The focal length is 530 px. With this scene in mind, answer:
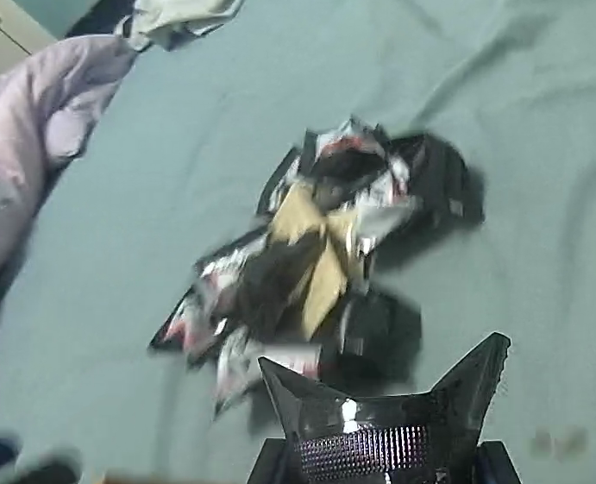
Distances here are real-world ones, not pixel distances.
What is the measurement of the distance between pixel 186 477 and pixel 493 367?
0.870 feet

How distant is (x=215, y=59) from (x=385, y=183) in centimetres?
42.7

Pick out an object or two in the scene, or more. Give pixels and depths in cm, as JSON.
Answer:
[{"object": "black snack packet", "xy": [375, 449], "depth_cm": 9.4}]

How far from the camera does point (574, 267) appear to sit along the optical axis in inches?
9.19

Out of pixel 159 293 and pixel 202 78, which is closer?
pixel 159 293

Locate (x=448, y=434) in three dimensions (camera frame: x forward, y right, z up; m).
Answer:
(0.093, 0.028, -0.036)

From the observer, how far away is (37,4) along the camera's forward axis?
182.1cm

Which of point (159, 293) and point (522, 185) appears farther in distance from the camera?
point (159, 293)

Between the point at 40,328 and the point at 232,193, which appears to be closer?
the point at 232,193

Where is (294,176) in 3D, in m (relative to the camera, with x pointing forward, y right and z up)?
(0.340, -0.003, 0.042)

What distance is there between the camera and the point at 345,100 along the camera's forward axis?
0.41 m

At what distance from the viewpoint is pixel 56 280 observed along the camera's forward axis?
1.922 ft

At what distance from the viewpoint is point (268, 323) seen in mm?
290

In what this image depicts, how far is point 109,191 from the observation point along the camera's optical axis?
0.61 metres

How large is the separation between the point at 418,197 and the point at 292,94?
0.23 metres

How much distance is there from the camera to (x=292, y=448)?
0.10 m

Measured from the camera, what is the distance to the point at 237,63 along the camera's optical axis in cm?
59.0

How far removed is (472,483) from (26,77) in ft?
2.92
